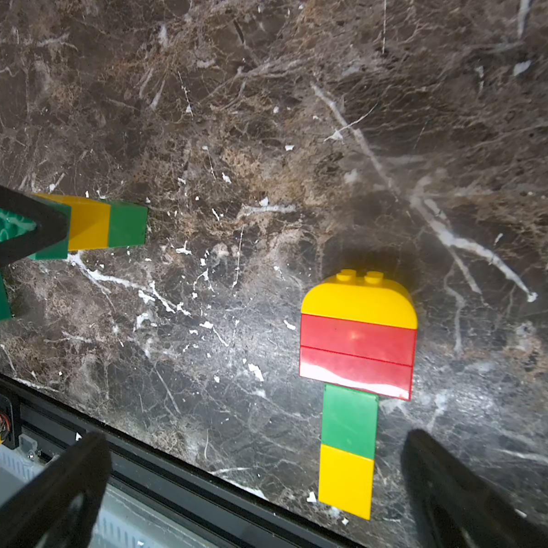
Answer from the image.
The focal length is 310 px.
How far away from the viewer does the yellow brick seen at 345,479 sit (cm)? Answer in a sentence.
That's 19.0 centimetres.

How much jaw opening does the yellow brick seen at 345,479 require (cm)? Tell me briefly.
3.2 centimetres, roughly.

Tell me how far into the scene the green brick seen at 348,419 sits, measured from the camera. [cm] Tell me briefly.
About 18.4 centimetres from the camera.

